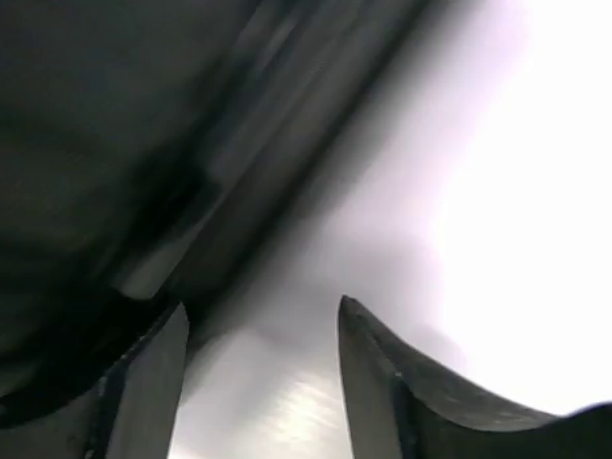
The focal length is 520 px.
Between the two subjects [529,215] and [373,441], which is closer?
[373,441]

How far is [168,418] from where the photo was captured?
0.121 metres

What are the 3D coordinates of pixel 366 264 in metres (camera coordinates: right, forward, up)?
(0.026, 0.231, -0.015)

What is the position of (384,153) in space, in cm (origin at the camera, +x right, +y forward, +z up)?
(3.4, 23.4, 3.4)

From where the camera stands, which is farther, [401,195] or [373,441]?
[401,195]

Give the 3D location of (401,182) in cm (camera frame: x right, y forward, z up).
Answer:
(4.1, 23.1, 2.0)

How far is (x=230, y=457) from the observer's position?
0.238 meters

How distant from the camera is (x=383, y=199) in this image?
9.14 inches

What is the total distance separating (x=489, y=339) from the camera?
214 mm

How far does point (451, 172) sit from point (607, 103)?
6.4cm

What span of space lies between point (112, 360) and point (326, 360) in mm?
145

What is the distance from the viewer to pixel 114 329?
0.462ft

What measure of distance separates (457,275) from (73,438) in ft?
0.591

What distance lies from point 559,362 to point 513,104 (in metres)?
0.105

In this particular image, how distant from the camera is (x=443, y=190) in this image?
0.226 meters

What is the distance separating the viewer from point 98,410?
3.06 inches

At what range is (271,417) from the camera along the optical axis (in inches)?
9.24

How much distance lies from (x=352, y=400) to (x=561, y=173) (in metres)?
0.147

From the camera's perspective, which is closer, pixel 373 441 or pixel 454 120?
pixel 373 441

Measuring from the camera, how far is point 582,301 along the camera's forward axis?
208 millimetres

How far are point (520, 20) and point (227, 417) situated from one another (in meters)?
0.217
